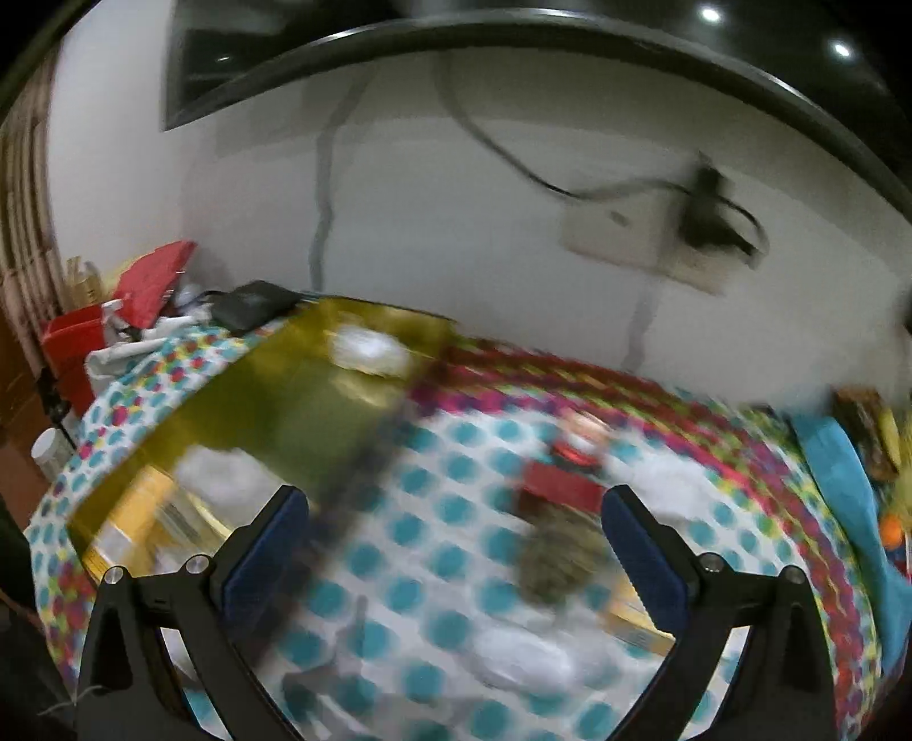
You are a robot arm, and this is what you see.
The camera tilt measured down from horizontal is 36 deg.
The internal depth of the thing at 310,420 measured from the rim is 2.0in.
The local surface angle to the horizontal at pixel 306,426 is 2 deg.
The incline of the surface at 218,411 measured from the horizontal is 90 deg.
